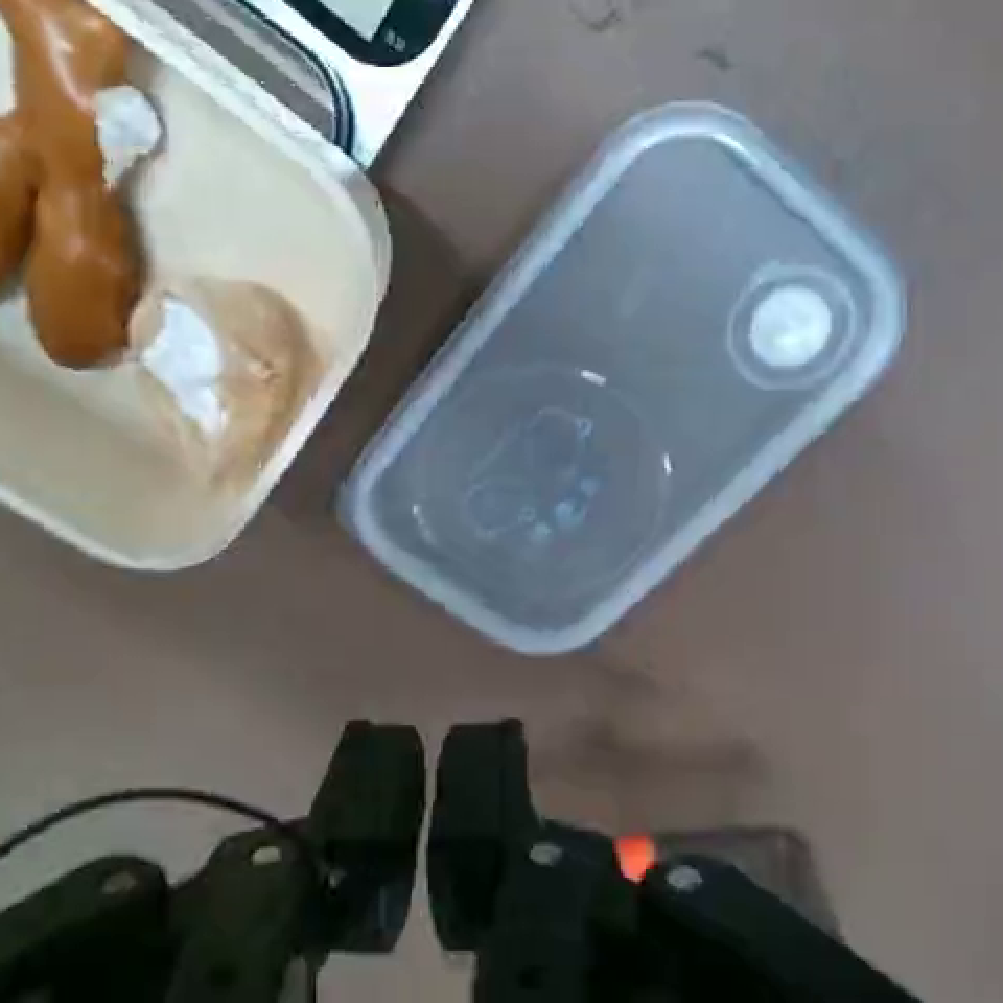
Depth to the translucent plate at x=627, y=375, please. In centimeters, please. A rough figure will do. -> 27 cm
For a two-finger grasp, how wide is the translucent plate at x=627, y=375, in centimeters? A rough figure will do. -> 12 cm
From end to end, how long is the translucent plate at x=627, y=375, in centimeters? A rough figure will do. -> 19 cm
